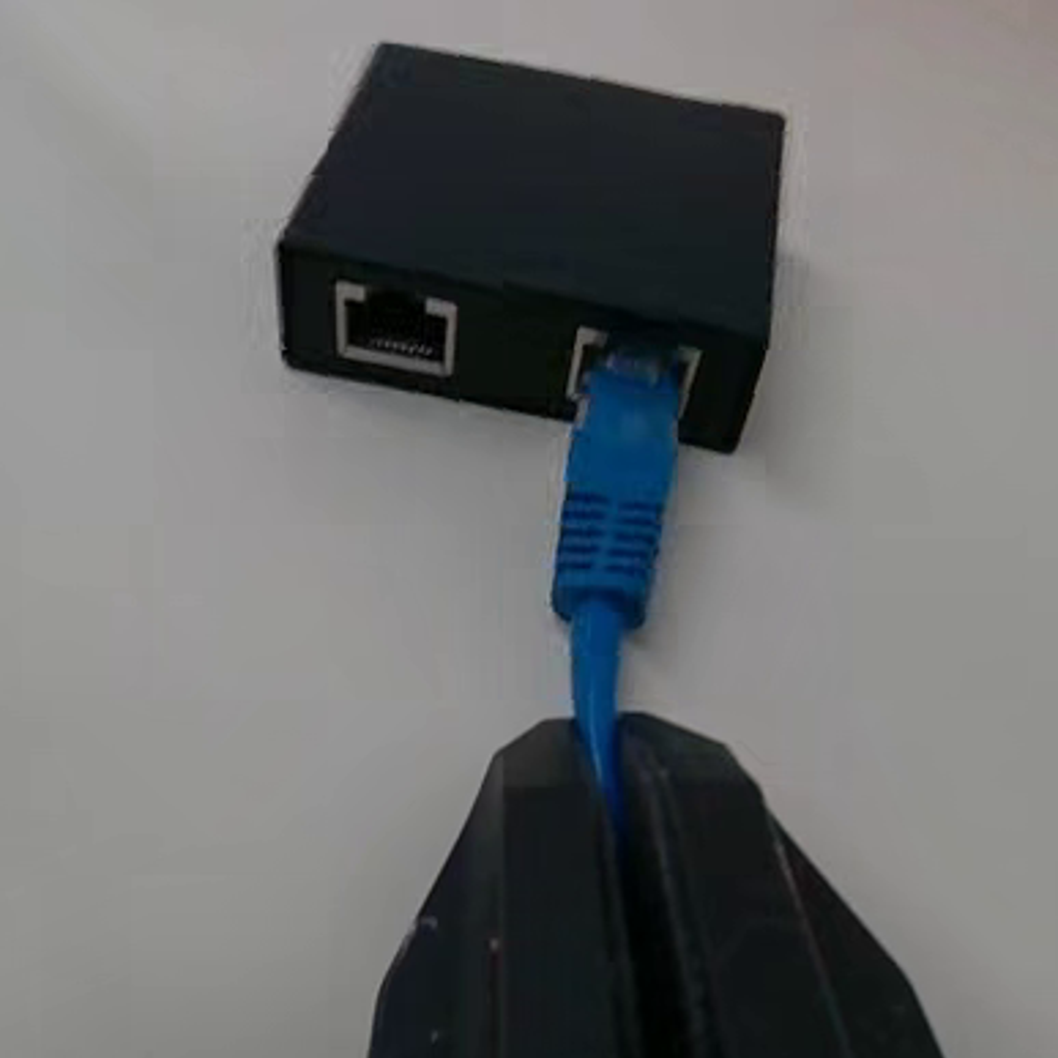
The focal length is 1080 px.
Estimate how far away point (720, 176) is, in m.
0.13
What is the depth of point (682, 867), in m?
0.07
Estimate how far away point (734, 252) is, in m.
0.12
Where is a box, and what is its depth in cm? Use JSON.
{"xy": [545, 231], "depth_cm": 12.7}
